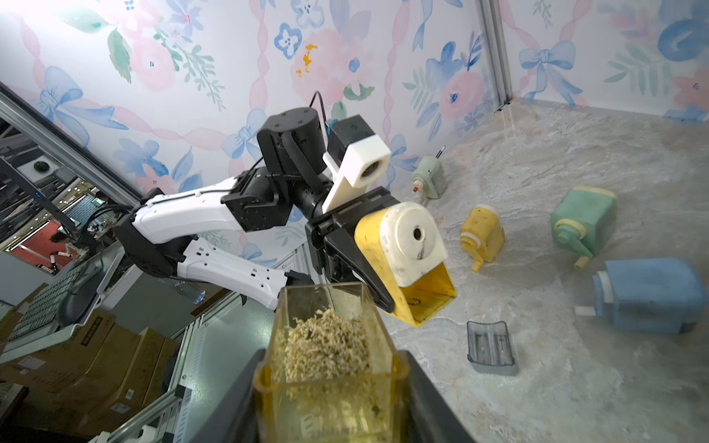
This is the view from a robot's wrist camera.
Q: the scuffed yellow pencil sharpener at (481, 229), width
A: Around 8.3cm
